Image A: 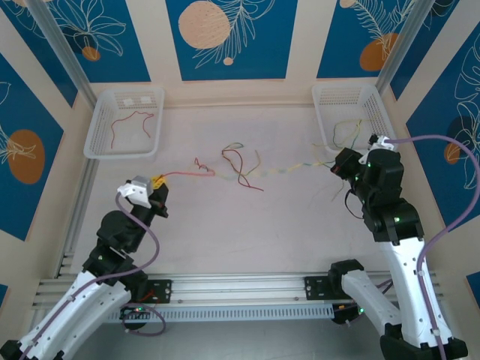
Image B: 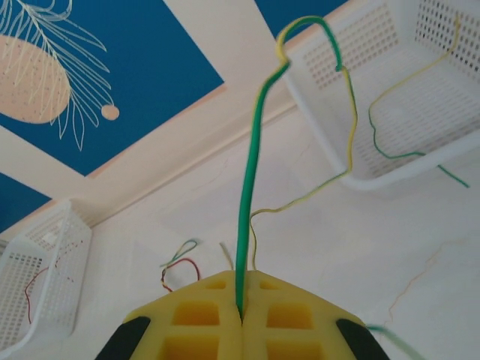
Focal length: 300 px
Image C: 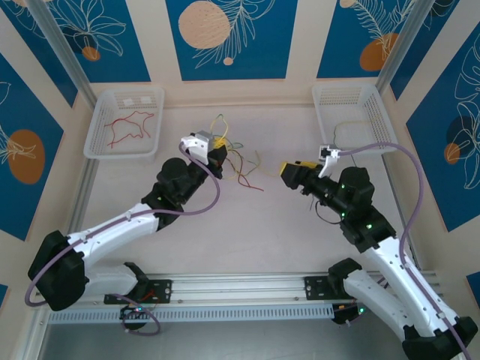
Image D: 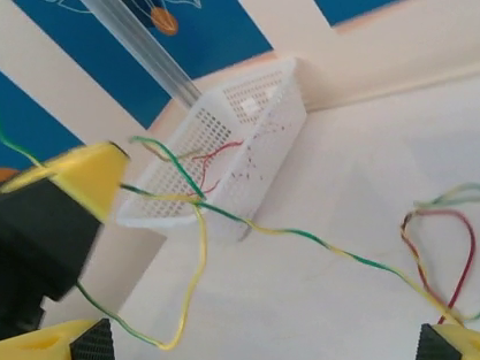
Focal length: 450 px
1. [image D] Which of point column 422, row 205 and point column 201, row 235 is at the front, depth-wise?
point column 422, row 205
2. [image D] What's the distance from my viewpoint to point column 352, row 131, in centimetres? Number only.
68.8
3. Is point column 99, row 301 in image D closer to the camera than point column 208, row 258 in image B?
nope
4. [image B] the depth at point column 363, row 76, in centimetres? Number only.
56.3
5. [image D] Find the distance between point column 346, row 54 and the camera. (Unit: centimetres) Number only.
70.2
